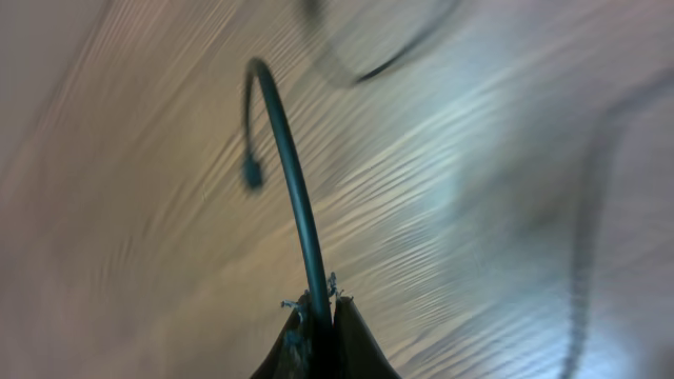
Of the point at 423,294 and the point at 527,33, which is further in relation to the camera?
the point at 423,294

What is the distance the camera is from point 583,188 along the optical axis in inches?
10.16

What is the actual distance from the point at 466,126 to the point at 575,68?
0.280 feet

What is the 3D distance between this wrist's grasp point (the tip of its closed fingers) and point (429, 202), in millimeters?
230

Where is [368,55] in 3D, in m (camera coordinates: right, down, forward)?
(0.031, -0.122, 0.313)

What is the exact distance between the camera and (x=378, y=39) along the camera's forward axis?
30.7 centimetres

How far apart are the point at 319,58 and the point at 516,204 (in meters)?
0.221

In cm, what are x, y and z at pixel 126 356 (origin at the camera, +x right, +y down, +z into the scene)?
(-31.6, 25.8, 51.6)

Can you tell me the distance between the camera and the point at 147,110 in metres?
0.434

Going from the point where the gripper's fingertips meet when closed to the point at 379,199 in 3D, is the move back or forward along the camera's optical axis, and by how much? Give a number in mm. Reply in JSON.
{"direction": "forward", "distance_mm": 230}

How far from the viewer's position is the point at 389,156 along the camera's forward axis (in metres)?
0.316

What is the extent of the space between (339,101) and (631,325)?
29.8 cm

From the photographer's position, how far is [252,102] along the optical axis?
14.52 inches

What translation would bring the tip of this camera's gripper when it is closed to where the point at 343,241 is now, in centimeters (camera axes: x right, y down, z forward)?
(1.0, 1.9, 25.0)

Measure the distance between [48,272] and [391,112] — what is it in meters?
0.636

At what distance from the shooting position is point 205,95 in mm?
394

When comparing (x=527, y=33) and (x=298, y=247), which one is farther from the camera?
(x=298, y=247)

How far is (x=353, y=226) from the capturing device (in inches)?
13.36

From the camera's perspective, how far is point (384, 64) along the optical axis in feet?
1.009

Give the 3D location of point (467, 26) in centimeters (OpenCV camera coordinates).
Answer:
(10.9, -13.1, 27.7)

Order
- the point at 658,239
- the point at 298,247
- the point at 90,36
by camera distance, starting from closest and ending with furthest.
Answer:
the point at 658,239 → the point at 298,247 → the point at 90,36

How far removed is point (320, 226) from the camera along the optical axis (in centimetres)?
35.4

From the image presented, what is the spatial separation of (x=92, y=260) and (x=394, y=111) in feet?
1.676

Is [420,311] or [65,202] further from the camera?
[65,202]

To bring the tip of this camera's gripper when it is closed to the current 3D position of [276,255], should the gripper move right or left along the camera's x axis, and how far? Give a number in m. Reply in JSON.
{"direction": "left", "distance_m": 0.064}

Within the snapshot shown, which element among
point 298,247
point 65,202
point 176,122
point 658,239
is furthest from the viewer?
point 65,202

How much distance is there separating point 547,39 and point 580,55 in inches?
1.03
